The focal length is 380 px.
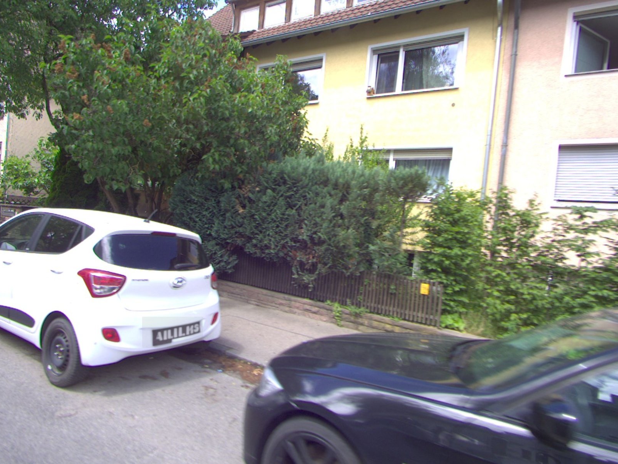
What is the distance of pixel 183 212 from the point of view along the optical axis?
7.03 metres

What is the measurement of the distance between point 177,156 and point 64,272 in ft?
12.4

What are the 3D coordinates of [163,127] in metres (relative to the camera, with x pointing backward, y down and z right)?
(-6.06, -1.60, -2.32)

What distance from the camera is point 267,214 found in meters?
6.43

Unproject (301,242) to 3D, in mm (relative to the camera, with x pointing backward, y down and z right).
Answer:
(-6255, 165, -119)

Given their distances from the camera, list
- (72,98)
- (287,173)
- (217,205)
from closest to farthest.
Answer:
(72,98) → (287,173) → (217,205)

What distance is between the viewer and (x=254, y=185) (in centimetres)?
660

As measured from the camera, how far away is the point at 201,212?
7050 mm

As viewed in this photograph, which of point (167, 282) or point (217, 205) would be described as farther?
point (217, 205)

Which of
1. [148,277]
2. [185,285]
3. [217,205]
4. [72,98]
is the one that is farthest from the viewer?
[217,205]

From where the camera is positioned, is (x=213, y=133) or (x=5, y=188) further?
(x=5, y=188)

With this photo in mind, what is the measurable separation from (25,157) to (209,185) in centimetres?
1777

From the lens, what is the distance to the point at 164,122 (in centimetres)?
613

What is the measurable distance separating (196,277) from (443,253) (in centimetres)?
352

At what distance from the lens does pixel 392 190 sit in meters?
5.56

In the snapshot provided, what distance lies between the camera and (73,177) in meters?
11.0

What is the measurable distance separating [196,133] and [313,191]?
8.19ft

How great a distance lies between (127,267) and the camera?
3.32m

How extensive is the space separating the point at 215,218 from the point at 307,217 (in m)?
1.85

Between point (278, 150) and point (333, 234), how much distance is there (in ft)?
7.77

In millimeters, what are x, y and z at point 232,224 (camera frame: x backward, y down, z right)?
(-6626, -132, -1342)

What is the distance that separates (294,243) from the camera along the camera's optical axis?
6425mm

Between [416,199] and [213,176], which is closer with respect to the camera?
[416,199]
